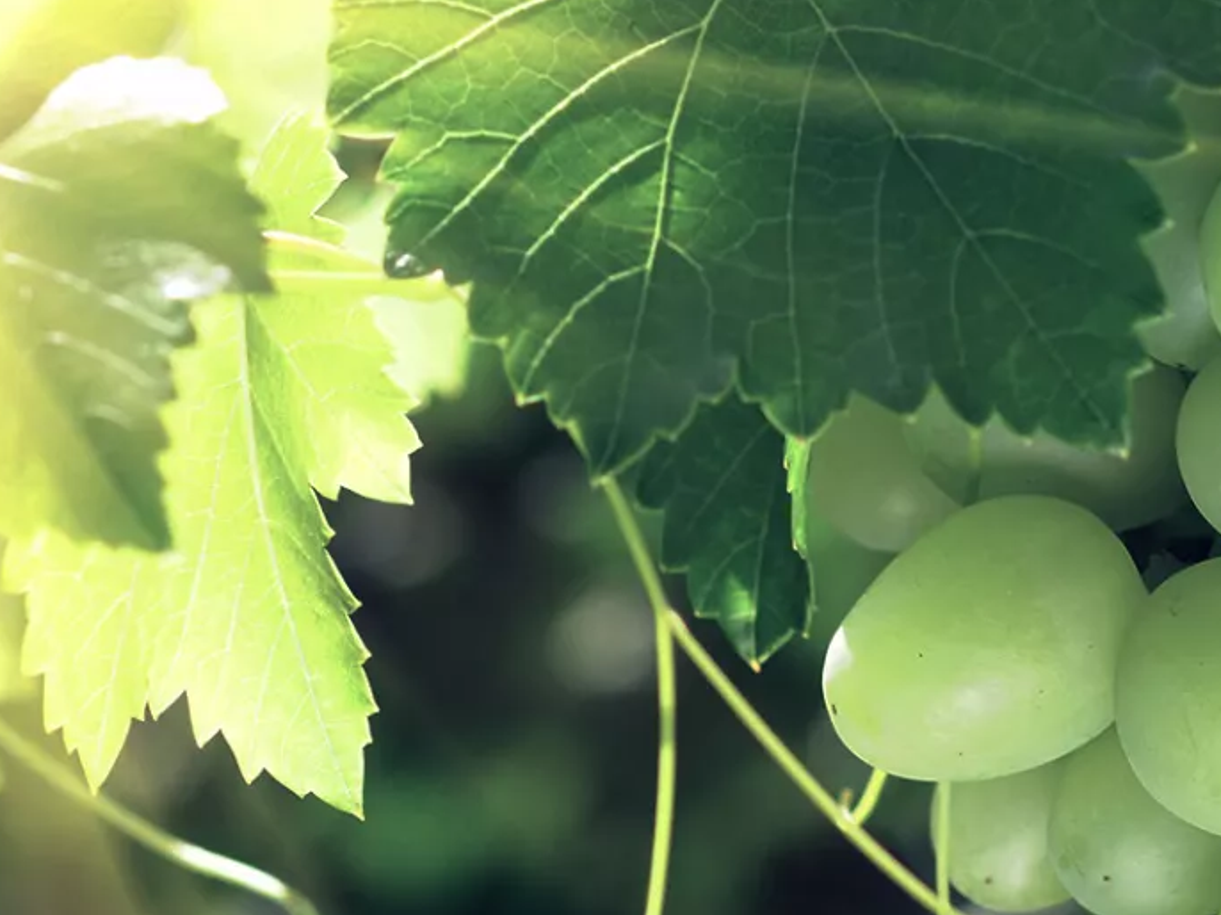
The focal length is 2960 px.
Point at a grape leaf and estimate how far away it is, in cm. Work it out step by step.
Position in the image: (241, 524)
Endpoints: (105, 773), (321, 137)
Size in pixels = √((321 − 105)² + (773 − 137)²) = 672 px
Physical size ≈ 5.2 cm
Distance = focal length × physical size ÷ size in pixels = 2960 × 5.2 ÷ 672 = 22.9 cm
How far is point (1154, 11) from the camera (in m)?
0.19
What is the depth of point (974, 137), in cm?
19.7
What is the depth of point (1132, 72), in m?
0.19
